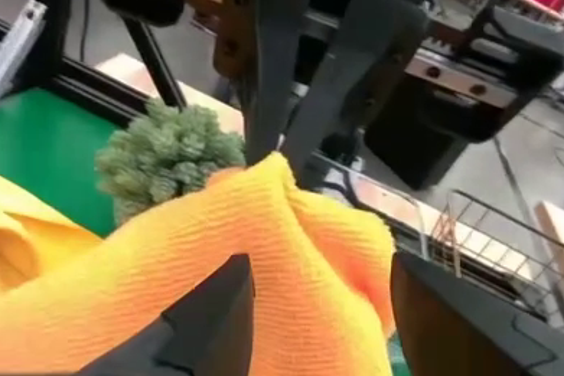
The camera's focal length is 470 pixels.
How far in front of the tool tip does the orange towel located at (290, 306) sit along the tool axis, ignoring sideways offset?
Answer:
0.6 in
